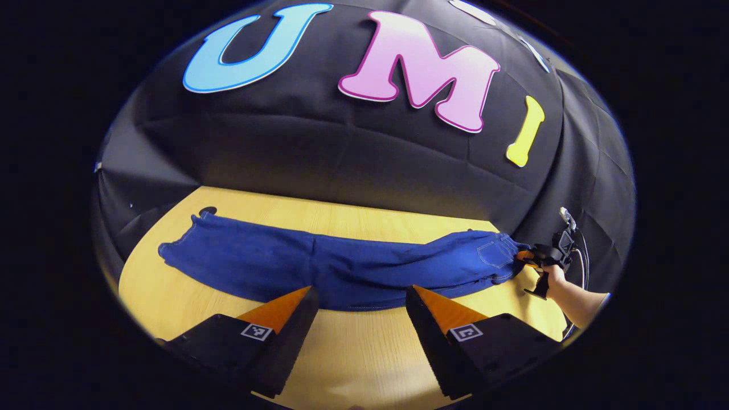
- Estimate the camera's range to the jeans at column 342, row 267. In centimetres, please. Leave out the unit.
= 33.2
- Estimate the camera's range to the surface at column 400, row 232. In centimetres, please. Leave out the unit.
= 47.6
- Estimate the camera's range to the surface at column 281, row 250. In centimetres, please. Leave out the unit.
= 33.1
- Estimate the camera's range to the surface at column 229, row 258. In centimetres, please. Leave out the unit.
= 27.2
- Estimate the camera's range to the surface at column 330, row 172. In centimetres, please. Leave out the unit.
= 41.9
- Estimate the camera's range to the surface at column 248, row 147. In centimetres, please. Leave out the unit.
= 34.0
